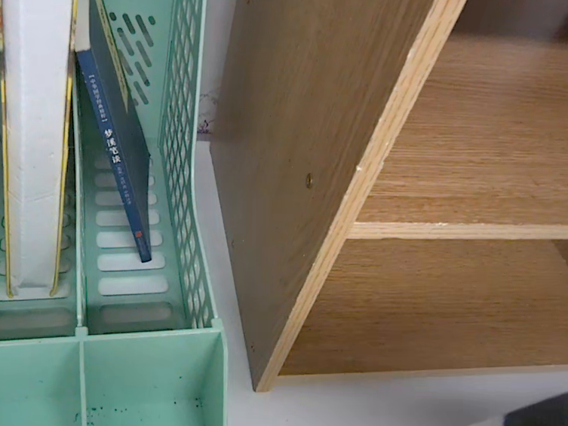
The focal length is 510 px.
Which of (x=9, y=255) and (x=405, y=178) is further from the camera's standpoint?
(x=9, y=255)

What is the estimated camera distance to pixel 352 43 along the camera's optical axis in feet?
0.766

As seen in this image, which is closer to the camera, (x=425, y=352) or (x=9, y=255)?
(x=9, y=255)

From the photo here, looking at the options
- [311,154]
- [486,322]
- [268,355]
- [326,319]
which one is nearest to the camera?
[311,154]

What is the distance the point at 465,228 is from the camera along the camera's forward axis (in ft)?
0.929

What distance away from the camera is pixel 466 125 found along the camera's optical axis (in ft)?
1.122

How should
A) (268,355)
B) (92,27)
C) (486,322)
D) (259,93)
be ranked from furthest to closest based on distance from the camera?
(486,322) → (259,93) → (268,355) → (92,27)

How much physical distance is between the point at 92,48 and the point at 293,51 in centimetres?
11.6

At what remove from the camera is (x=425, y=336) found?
0.431 meters

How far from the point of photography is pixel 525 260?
1.708ft

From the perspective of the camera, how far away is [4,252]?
0.384 m

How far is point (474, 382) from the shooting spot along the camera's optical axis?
43.4 cm

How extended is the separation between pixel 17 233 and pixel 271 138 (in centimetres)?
17.8

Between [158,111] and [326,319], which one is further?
[158,111]

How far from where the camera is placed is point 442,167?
307mm

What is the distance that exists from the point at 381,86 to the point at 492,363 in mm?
300

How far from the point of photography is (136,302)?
390mm

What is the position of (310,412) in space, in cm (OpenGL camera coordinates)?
(1.7, -13.9, -37.4)

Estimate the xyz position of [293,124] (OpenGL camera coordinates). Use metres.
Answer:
(0.003, 0.046, -0.300)

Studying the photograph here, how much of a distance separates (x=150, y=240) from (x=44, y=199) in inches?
5.20

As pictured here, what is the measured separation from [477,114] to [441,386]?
0.652 ft

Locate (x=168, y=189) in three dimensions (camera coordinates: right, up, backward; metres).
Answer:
(-0.108, 0.020, -0.458)

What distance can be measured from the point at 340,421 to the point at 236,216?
17.1 cm
